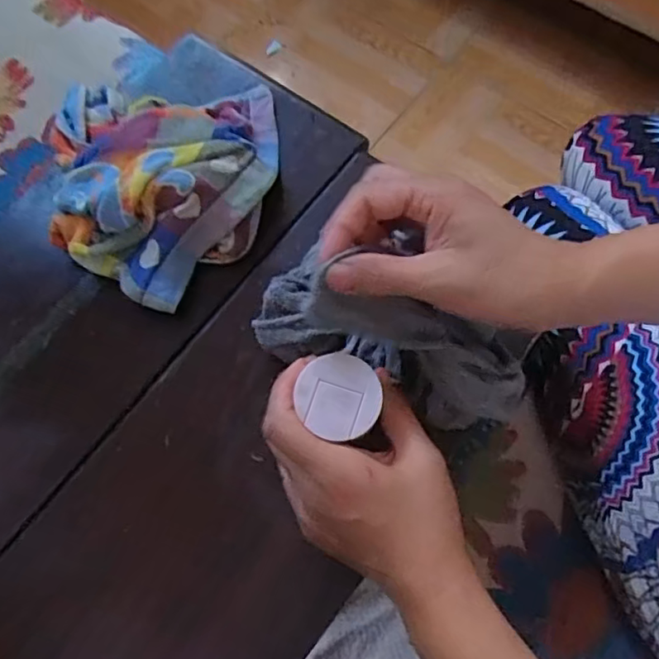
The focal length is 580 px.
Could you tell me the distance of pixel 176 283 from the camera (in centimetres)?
42.0

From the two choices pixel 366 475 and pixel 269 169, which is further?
pixel 269 169

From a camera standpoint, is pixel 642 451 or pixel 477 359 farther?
pixel 642 451

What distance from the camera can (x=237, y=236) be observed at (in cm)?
42.8

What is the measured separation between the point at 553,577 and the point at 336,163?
1.271 ft

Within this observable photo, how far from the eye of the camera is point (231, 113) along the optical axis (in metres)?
0.464

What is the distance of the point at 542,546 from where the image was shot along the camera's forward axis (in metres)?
0.485

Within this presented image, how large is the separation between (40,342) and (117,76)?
0.386 metres

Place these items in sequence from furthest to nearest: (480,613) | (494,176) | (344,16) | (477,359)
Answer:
(344,16), (494,176), (477,359), (480,613)

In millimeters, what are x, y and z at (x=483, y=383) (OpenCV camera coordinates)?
(95, 33, 356)

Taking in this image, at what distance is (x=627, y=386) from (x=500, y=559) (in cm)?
17.3

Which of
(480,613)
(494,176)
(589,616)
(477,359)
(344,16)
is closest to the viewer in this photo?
(480,613)

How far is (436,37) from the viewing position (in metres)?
1.081

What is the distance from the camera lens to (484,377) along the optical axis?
0.355 metres

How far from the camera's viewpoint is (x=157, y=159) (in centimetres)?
40.3

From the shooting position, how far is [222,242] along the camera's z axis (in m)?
0.428

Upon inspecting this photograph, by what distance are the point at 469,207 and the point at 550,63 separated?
90.9 centimetres

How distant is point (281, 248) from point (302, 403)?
0.529 ft

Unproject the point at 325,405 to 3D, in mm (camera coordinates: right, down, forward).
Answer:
(-2, 42, 317)

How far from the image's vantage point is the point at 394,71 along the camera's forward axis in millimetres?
1068

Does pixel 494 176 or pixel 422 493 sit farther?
pixel 494 176

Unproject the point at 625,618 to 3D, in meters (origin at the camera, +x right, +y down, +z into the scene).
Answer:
(0.239, 0.234, 0.464)

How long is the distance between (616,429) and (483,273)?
0.238m
